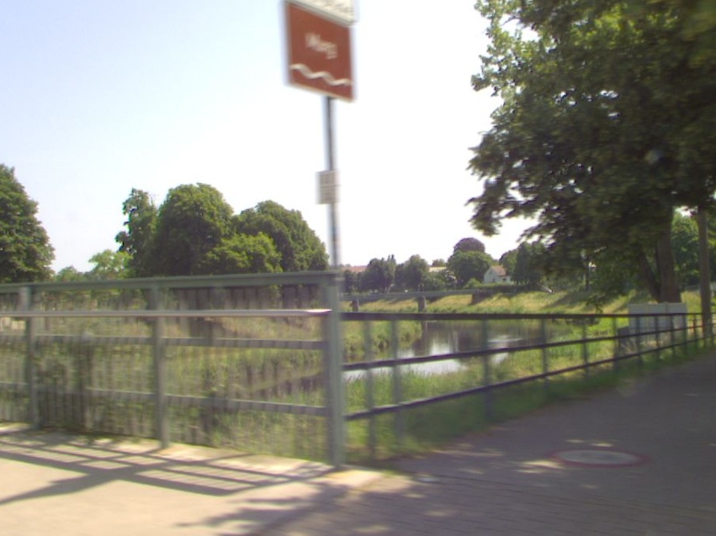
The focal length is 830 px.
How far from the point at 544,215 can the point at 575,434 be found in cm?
858

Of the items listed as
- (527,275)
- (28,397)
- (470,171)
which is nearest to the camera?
(28,397)

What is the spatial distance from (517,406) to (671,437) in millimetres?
2013

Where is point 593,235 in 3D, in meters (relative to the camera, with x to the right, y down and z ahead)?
(4.09, -0.53, 14.44)

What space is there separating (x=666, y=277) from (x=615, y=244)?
23130mm

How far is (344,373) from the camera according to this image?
5443 millimetres

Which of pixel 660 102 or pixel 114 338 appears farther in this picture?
pixel 660 102

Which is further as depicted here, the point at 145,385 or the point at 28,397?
the point at 28,397

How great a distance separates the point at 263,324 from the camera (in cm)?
566

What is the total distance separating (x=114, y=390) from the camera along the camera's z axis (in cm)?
672

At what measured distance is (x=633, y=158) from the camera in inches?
526

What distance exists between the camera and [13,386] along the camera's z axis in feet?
24.3

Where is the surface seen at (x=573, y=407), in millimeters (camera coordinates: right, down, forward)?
(2385, 1490, 9196)

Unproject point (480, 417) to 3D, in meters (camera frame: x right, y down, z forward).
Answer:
(1.26, 1.49, 8.52)

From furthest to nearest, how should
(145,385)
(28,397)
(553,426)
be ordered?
(28,397)
(553,426)
(145,385)

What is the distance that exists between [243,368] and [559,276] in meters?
9.35

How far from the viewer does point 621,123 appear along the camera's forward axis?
1431 centimetres

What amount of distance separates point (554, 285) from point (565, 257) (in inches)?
19.4

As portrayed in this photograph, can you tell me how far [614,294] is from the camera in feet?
121

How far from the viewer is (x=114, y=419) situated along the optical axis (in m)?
6.92

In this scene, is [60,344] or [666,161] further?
[666,161]

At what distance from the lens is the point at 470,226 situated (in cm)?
1503

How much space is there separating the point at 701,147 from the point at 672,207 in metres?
1.21
